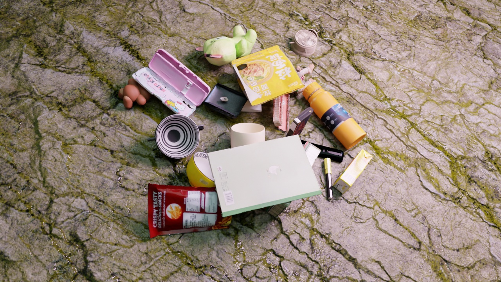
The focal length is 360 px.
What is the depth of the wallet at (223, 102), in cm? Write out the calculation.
Edge pixels: (210, 92), (241, 109)
Physical size across the line of sight ≈ 10.9 cm
Size in pixels = √((241 − 210)² + (109 − 92)²) = 35 px
Depth = focal length × physical size / size in pixels = 360 × 10.9 / 35 = 112.1 cm
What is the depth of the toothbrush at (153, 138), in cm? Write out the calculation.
Edge pixels: (148, 141), (204, 127)
Physical size across the line of sight ≈ 16.8 cm
Size in pixels = √((204 − 148)² + (141 − 127)²) = 58 px
Depth = focal length × physical size / size in pixels = 360 × 16.8 / 58 = 104.3 cm
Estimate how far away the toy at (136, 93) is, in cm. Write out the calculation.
Edge pixels: (124, 86), (144, 104)
Physical size across the line of sight ≈ 8.1 cm
Size in pixels = √((144 − 124)² + (104 − 86)²) = 27 px
Depth = focal length × physical size / size in pixels = 360 × 8.1 / 27 = 108.0 cm
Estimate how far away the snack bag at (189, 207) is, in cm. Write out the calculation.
Edge pixels: (147, 216), (231, 216)
Physical size across the line of sight ≈ 20.9 cm
Size in pixels = 231 − 147 = 84 px
Depth = focal length × physical size / size in pixels = 360 × 20.9 / 84 = 89.6 cm
